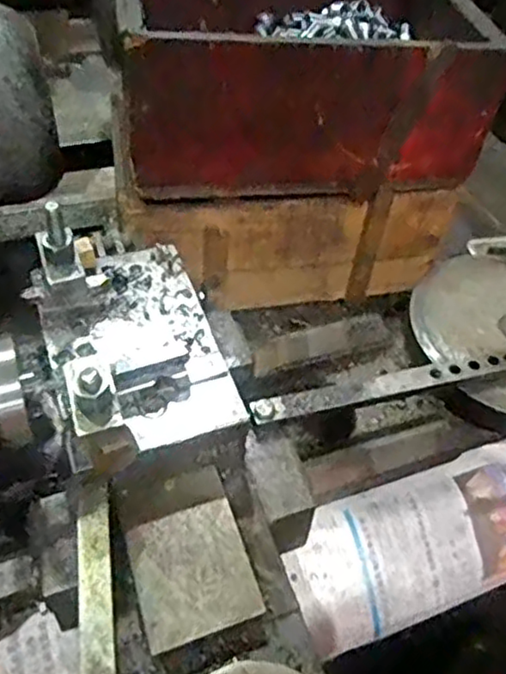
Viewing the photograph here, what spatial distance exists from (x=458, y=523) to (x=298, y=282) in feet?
1.002

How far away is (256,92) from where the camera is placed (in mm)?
548

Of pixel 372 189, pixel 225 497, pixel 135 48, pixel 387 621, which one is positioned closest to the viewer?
pixel 225 497

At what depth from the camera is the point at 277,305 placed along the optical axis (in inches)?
29.78

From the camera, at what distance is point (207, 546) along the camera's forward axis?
416mm

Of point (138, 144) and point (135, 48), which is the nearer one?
point (135, 48)

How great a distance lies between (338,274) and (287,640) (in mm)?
432

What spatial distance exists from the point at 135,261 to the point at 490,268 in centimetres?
34.2

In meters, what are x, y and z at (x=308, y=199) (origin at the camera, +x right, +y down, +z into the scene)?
(0.056, -0.139, 0.650)

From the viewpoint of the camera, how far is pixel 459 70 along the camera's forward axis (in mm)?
560

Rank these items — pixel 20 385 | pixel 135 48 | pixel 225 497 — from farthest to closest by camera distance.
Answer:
pixel 135 48 → pixel 225 497 → pixel 20 385

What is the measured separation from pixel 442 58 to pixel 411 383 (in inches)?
11.09

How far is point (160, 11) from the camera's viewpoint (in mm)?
693

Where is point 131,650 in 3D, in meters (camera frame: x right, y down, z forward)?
(-0.069, 0.178, 0.392)

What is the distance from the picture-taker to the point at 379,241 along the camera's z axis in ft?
2.334

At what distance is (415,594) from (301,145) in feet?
1.332

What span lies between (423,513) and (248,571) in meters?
0.221

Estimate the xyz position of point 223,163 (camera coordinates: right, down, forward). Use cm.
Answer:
(-2.7, -16.1, 60.0)

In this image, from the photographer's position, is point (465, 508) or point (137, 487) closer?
point (137, 487)

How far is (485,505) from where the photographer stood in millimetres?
577

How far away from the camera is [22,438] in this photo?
1.273 feet

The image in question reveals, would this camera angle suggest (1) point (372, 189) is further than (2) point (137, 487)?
Yes

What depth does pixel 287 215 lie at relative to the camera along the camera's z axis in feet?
2.151
